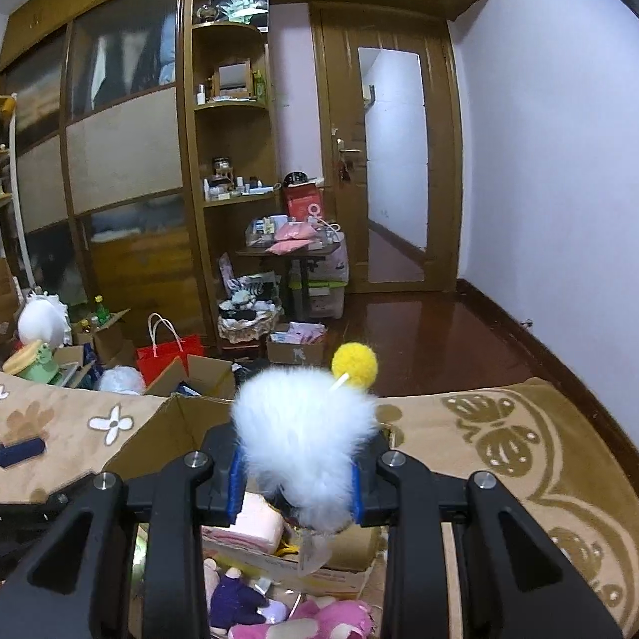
Any idea how far the cardboard box @ (x=280, y=352) is from the white fluffy plush @ (x=302, y=433)? Give it in centimeters.
Answer:
121.0 centimeters.
I'm about to grab the yellow ball @ (x=354, y=359). How wide is it? Give it in centimeters.
Answer:
1.6 centimeters.
nearer the camera? the cardboard box @ (x=280, y=352) or the white fluffy plush @ (x=302, y=433)
Answer:
The white fluffy plush.
